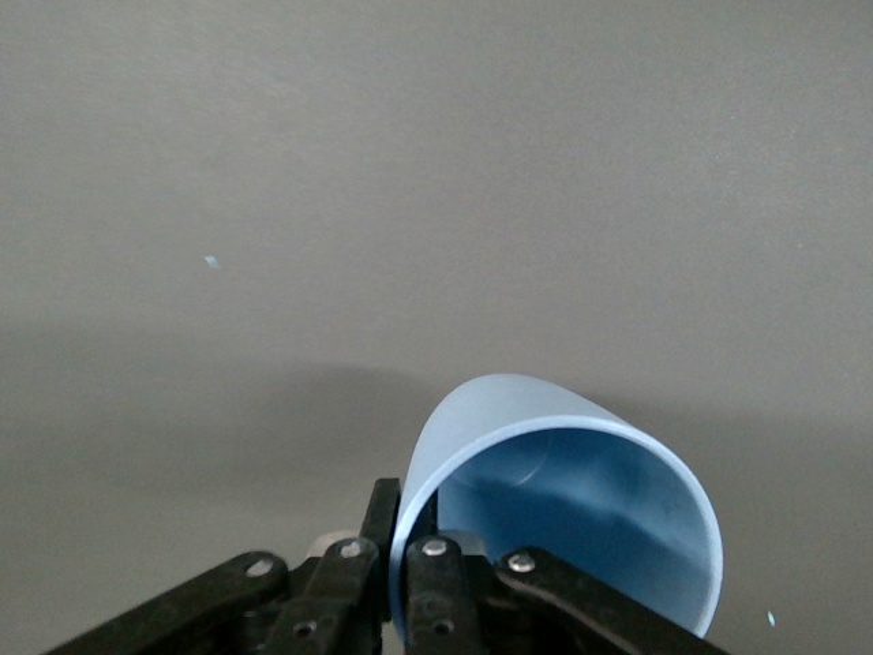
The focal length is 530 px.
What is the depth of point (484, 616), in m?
0.11
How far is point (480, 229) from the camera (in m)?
0.29
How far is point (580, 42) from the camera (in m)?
0.28
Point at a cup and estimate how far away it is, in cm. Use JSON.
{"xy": [573, 479], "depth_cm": 20.4}
